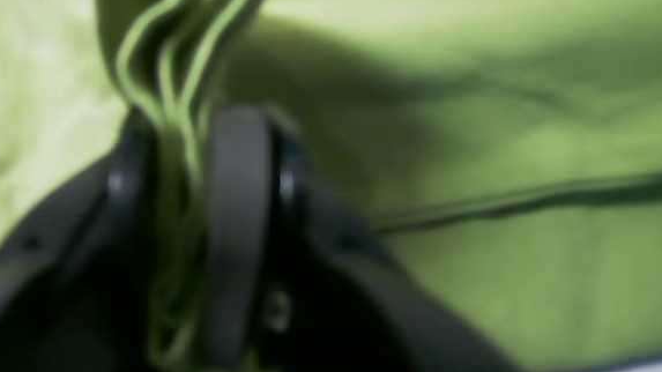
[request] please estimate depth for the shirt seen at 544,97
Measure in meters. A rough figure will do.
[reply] Close to 0.16 meters.
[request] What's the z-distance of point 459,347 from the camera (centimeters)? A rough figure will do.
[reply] Depth: 7 centimeters.
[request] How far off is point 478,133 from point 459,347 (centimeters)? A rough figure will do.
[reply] The distance is about 9 centimeters.
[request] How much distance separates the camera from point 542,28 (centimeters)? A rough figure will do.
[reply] I'd say 15 centimeters.
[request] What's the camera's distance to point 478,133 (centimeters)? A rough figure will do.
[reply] Close to 15 centimeters.
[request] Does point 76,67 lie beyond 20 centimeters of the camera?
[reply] no
